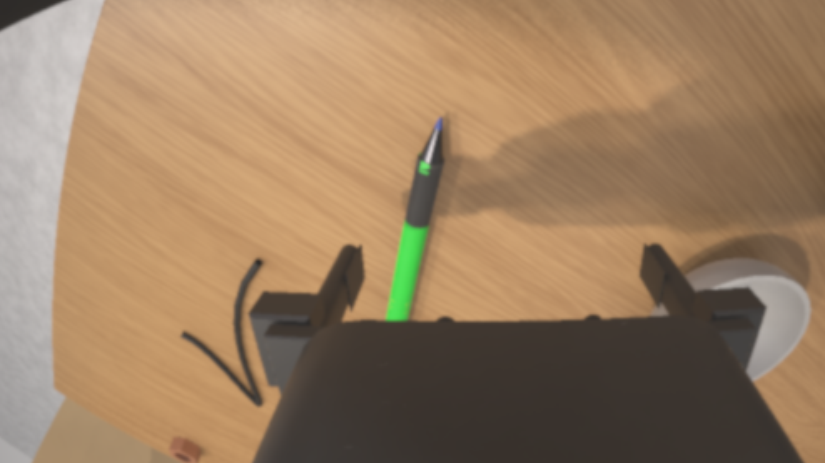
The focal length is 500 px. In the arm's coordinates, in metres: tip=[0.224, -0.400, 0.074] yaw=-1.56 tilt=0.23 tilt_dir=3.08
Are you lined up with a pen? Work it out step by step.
Pen: pixel (416, 224)
Spot straight below the gripper: (501, 198)
Offset right in the image ~ -0.035 m
Offset up in the image ~ -0.006 m
Image right, in the arm's axes = (cos(yaw), sin(yaw)) = (cos(-1.56), sin(-1.56)) = (0.011, -1.000)
Image up, in the arm's axes = (-sin(yaw), cos(yaw)) = (1.000, 0.011)
Move = offset right * image right + offset up * image up = -0.035 * (0.011, -1.000) + (-0.006) * (1.000, 0.011) = (-0.006, 0.035) m
Target = tip + move = (0.224, -0.400) + (-0.006, 0.035) = (0.218, -0.365) m
Length of the move = sqrt((-0.006)**2 + 0.035**2) = 0.036 m
Lined up (within 0.02 m)? 0.036 >= 0.02, so no
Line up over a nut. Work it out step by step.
Nut: pixel (186, 450)
Spot straight below the gripper: (501, 198)
Offset right in the image ~ -0.259 m
Offset up in the image ~ -0.249 m
Image right, in the arm's axes = (cos(yaw), sin(yaw)) = (cos(-1.56), sin(-1.56)) = (0.011, -1.000)
Image up, in the arm's axes = (-sin(yaw), cos(yaw)) = (1.000, 0.011)
Move = offset right * image right + offset up * image up = -0.259 * (0.011, -1.000) + (-0.249) * (1.000, 0.011) = (-0.252, 0.256) m
Target = tip + move = (0.224, -0.400) + (-0.252, 0.256) = (-0.028, -0.144) m
Length of the move = sqrt((-0.252)**2 + 0.256**2) = 0.359 m
Already lined up (within 0.02 m)? 0.359 >= 0.02, so no
